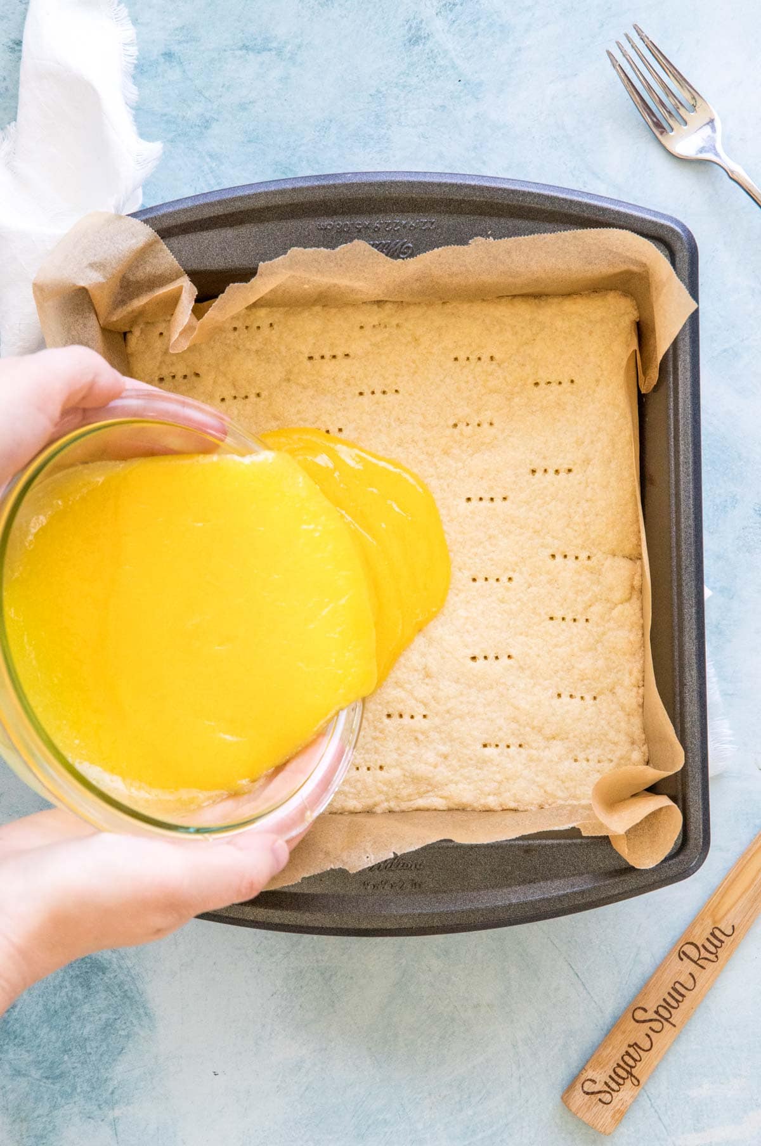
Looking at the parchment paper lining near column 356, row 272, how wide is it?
10.4 inches
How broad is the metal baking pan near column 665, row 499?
9.3 inches
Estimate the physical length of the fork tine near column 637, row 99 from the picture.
1.6 inches
